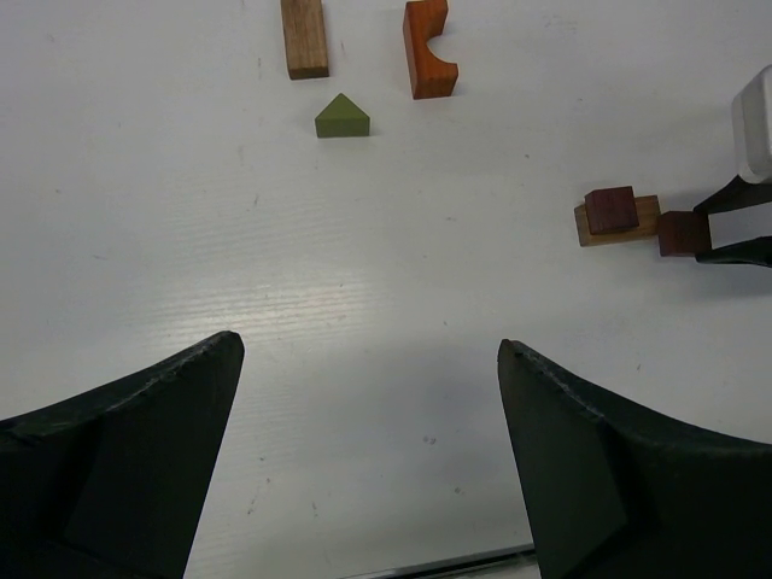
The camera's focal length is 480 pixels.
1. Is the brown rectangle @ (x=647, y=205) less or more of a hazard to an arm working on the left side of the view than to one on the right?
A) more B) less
B
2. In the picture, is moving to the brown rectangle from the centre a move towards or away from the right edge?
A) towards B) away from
A
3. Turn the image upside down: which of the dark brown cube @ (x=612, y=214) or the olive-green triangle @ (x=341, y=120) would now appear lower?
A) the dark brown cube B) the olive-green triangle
B
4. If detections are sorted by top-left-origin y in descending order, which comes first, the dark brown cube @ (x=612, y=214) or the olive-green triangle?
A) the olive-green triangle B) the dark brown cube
B
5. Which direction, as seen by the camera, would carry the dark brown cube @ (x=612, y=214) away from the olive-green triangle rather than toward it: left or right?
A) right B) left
A
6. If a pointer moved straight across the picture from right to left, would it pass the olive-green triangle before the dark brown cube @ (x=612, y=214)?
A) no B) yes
A
